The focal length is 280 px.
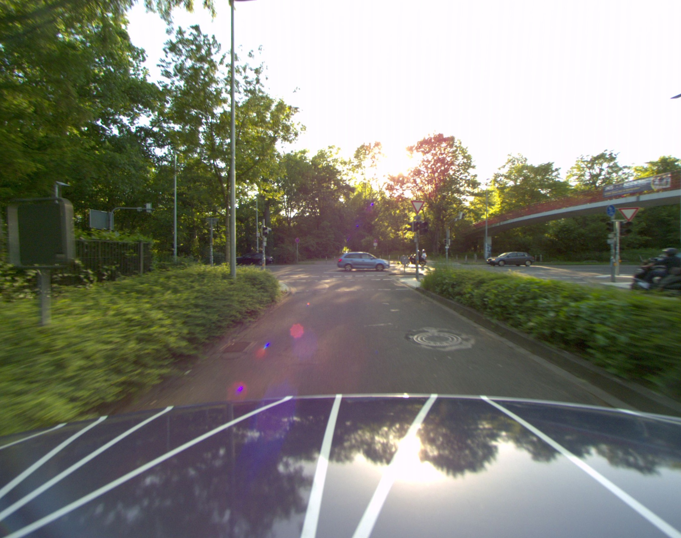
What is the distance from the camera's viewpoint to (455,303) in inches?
294

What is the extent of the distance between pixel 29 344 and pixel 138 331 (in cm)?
96

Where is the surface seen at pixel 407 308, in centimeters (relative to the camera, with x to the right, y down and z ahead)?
(196, 115, 840)

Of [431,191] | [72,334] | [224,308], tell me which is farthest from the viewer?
[431,191]

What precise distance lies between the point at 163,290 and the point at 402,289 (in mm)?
9542

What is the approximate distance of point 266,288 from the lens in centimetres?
826

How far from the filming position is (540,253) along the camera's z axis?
38091 millimetres

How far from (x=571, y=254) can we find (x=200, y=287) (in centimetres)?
4482

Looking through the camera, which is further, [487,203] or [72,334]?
[487,203]

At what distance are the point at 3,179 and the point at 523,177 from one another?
2212 inches

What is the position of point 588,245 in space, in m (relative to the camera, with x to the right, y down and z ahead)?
(31.74, -3.10, 36.11)

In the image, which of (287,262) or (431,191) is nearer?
(287,262)

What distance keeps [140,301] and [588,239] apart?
46.9 m

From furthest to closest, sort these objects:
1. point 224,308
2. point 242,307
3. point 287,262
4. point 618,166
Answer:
point 618,166, point 287,262, point 242,307, point 224,308

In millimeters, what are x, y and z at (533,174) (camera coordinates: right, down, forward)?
(33071, -16148, 47679)

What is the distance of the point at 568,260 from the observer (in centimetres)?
3709

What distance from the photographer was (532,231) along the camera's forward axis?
2125 inches

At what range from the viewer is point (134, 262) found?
10.1 meters

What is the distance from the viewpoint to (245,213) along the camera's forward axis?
45.6 meters

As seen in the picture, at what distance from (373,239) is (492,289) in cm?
4311

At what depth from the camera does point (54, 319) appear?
12.5 feet

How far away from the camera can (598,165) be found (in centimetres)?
6583

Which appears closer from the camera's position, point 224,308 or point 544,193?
point 224,308
